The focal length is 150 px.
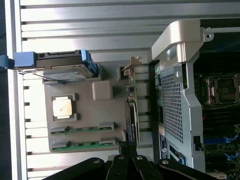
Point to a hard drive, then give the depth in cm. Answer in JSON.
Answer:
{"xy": [60, 69], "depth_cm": 21.9}

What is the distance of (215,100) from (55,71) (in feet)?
1.141

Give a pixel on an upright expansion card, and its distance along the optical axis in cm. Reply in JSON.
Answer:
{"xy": [131, 112], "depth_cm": 28.1}

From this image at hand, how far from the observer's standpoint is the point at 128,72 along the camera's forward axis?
0.948 feet

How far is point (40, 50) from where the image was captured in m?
0.361

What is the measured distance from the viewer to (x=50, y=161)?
1.160ft

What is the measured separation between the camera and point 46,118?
35.6cm

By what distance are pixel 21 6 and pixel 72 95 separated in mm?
260

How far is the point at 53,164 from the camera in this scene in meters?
0.354

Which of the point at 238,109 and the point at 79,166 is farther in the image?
the point at 238,109

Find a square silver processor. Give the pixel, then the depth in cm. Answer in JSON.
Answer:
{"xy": [61, 108], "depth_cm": 33.8}

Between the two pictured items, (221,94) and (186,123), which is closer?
(186,123)

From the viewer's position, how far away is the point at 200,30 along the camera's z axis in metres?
0.198

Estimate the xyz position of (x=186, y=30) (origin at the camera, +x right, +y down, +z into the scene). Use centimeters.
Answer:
(9.0, -8.3, 19.8)

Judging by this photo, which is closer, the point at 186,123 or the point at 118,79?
the point at 186,123

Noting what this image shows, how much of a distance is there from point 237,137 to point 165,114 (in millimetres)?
208

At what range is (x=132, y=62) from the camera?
0.788 ft

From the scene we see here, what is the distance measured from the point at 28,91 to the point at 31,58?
0.630 ft

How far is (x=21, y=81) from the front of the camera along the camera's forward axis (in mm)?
357

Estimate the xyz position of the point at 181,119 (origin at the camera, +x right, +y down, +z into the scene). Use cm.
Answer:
(9.3, 4.1, 22.0)
